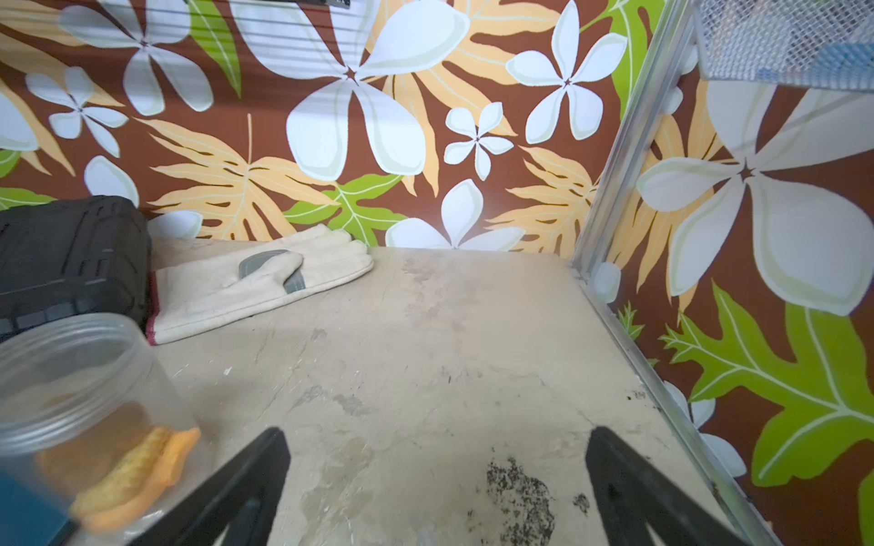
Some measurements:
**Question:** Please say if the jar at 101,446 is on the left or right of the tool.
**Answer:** left

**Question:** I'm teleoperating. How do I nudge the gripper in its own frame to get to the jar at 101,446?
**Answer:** left by 6.6 inches, down by 2.1 inches, forward by 1.4 inches

